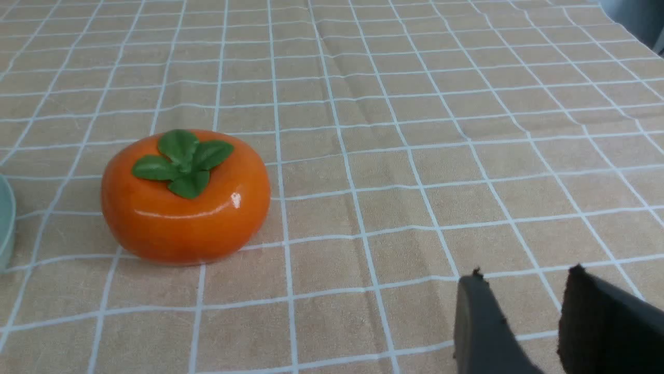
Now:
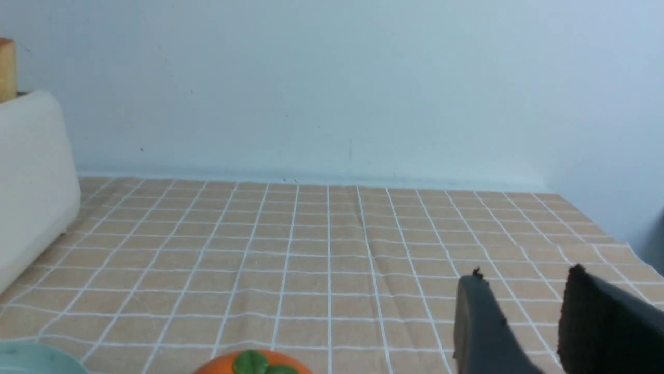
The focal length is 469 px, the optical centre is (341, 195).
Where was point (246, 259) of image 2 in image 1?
[174, 50]
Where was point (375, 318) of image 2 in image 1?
[326, 99]
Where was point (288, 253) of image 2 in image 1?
[223, 41]
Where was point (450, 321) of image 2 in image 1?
[405, 95]
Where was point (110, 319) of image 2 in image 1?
[25, 123]
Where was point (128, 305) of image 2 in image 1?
[43, 108]
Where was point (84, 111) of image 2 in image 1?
out of view
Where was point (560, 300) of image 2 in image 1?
[522, 65]
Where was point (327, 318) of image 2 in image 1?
[272, 103]
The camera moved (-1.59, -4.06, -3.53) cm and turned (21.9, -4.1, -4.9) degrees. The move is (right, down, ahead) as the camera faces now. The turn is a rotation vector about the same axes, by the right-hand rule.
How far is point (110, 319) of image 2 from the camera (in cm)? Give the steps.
Same point in image 1: (25, 123)
Lens distortion: small
Corrected for the turn = (25, 123) rotated by (-21.9, 4.1, 4.9) degrees = (70, 279)
Parallax in x = 70 - 110 = -40 px
Pixels from centre = 70 - 341 = -271 px
Depth = (focal length * move right - pixels from centre * move ahead) / parallax = (469 * (-1.59) - (-271) * (-3.53)) / (-40) = (-745.71 - 956.63) / (-40) = -1702.34 / (-40) = 42.6 cm
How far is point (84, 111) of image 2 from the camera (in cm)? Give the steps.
Same point in image 1: out of view, so can't triangulate
Depth ≈ 73.3 cm
